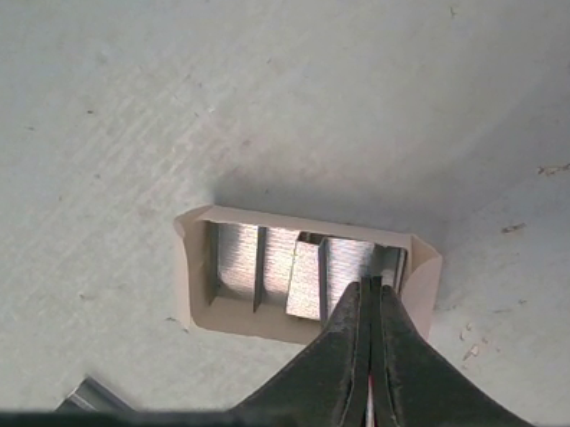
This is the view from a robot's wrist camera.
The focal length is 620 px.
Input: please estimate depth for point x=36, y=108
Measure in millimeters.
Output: Point x=36, y=108 sits about 171 mm away.
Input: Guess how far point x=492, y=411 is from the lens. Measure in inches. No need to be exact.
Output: I'd say 3 in.
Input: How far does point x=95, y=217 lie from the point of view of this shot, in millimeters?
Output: The camera is 180 mm from point x=95, y=217.
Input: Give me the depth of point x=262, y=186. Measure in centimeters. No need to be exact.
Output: Close to 16 cm.
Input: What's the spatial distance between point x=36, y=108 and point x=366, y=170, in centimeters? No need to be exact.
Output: Straight line: 9 cm.
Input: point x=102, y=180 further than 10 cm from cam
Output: Yes.
